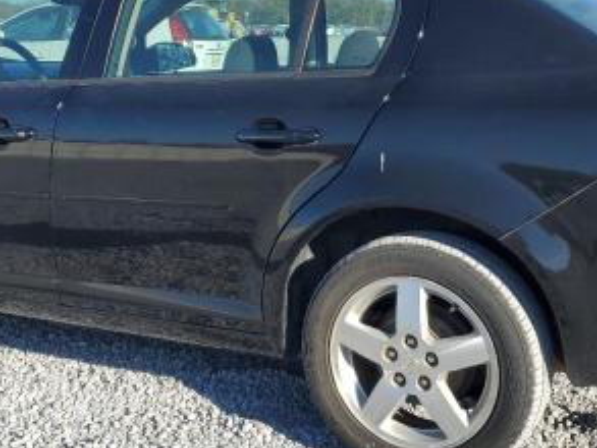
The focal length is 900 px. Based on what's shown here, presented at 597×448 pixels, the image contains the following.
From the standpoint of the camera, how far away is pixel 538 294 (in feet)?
8.30

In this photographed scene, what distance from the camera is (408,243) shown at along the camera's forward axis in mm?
2566

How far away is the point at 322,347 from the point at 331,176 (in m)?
0.51

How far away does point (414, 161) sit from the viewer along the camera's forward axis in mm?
2525

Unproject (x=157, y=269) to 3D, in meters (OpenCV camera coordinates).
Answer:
(-0.46, 0.15, 2.95)

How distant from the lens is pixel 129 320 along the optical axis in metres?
3.06

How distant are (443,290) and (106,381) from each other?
141 cm

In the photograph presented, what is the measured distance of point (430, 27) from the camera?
263 cm

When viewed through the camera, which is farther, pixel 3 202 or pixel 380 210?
pixel 3 202

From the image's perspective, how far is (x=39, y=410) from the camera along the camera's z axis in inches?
121

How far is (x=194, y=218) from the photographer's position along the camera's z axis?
284 centimetres

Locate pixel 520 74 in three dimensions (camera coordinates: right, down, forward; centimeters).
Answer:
(61, -41, 249)

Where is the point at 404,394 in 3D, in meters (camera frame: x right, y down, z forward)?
(0.30, 0.49, 2.61)

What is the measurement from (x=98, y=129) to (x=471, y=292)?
1334 mm

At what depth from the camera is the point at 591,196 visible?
2.35 m

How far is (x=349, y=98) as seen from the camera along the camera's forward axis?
8.65ft

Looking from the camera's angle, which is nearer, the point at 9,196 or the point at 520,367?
the point at 520,367

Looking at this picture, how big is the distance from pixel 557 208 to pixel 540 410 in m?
0.56

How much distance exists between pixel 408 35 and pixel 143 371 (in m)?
1.62

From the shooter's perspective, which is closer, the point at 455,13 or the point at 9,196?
the point at 455,13

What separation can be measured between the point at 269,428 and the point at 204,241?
65 cm
